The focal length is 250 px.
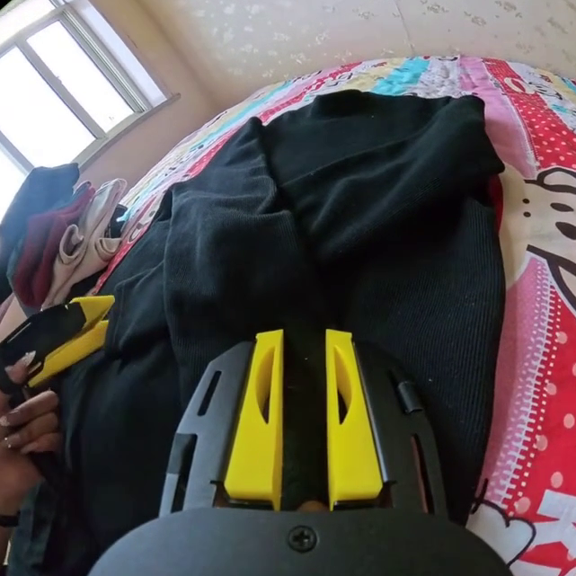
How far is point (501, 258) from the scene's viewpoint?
0.127 m

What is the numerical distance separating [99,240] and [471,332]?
2.184 ft

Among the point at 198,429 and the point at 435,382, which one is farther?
the point at 435,382

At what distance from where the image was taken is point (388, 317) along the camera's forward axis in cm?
14.3

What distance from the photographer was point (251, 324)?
0.164 metres

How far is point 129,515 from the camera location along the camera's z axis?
0.104 meters

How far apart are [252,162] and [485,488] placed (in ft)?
1.434

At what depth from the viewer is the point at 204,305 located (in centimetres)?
18.2

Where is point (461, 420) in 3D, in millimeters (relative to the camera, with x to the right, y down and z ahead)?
(76, 54, 82)

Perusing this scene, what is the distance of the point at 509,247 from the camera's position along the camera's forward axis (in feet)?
0.471

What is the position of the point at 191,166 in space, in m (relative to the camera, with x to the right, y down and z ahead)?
(-0.255, -0.333, 0.626)

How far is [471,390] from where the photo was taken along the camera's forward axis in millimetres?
87

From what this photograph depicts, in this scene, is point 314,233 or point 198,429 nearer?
point 198,429

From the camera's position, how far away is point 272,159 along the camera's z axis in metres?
0.366

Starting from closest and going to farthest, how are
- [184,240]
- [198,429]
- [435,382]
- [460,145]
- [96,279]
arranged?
1. [198,429]
2. [435,382]
3. [460,145]
4. [184,240]
5. [96,279]

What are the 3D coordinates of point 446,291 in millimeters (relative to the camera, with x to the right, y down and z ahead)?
(95, -2, 135)

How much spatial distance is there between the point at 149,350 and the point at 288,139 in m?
0.384

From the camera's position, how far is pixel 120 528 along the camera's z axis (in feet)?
0.316

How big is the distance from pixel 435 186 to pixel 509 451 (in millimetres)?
179

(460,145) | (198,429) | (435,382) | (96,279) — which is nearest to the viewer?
(198,429)

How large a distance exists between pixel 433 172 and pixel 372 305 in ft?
0.402

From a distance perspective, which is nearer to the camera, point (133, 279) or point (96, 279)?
point (133, 279)

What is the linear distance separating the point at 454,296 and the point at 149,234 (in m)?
0.431
